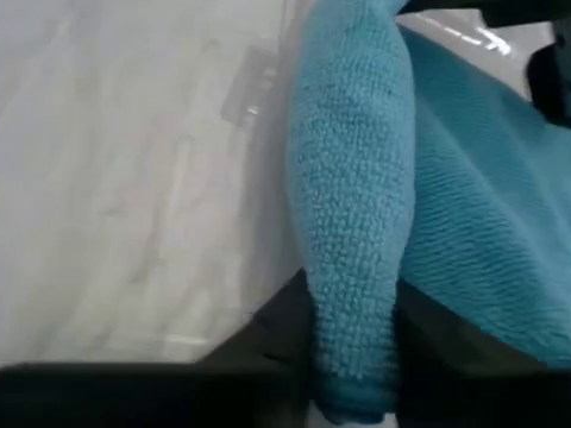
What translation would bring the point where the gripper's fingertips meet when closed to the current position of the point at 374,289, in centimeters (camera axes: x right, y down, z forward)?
(0.1, -0.3, -2.6)

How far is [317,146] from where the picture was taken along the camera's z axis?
9.7 cm

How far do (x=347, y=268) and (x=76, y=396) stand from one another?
58 millimetres

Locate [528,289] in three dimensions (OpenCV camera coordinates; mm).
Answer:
(80, 25, 121)

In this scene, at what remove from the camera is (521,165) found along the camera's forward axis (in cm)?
16.4

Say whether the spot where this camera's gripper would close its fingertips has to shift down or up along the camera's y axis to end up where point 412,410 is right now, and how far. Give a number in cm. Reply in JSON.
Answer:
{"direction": "down", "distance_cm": 2.1}

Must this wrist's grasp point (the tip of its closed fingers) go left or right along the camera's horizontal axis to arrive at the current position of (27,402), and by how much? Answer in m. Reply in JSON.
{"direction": "left", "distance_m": 0.042}

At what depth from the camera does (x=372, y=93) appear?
103mm

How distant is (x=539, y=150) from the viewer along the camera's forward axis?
0.179 meters

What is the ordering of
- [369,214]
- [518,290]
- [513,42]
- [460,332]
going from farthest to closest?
[513,42] → [518,290] → [369,214] → [460,332]

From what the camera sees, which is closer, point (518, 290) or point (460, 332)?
point (460, 332)

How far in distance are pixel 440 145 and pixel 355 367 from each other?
0.321 feet

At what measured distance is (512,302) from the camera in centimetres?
12.0

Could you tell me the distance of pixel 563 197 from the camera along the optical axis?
172 millimetres

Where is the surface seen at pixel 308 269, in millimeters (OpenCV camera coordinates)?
(5, 13, 87)

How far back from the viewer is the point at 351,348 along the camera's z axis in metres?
0.077

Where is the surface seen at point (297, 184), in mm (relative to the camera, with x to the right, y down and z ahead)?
(3, -7, 97)

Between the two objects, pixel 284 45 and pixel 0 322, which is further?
pixel 284 45

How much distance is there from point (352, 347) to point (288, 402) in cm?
2.3

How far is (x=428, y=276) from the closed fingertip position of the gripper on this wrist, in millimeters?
29

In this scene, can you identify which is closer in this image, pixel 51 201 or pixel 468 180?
pixel 51 201

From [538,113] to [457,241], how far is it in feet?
0.361

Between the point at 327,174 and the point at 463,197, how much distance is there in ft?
0.209

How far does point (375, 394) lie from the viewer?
0.075m

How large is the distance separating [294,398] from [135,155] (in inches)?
2.62

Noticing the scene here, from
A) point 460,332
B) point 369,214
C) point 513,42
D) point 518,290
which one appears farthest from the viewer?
point 513,42

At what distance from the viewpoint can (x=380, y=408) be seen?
75mm
